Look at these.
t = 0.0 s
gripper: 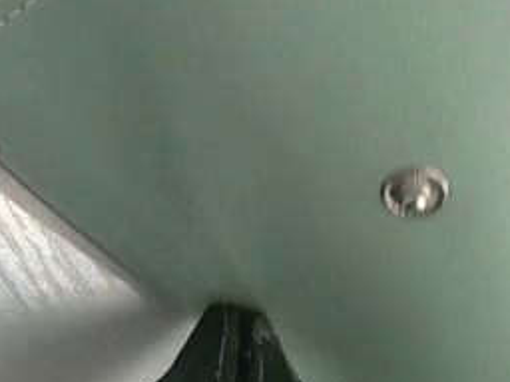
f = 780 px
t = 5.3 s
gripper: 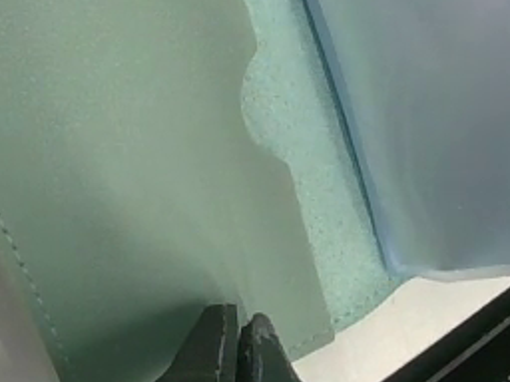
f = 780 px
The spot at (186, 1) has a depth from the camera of 14 cm.
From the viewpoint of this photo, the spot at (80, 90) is 13 cm away.
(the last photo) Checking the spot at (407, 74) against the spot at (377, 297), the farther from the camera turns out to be the spot at (377, 297).
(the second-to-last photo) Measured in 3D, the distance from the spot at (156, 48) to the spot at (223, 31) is 1 cm.
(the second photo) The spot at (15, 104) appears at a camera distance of 12 cm.
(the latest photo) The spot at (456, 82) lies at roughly 14 cm from the camera.
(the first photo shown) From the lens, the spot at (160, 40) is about 10 cm away.
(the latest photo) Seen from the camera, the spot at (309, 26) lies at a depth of 15 cm.
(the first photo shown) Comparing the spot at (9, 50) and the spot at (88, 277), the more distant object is the spot at (88, 277).
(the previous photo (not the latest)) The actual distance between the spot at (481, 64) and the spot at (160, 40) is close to 4 cm.
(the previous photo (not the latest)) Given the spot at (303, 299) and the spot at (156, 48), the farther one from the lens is the spot at (303, 299).
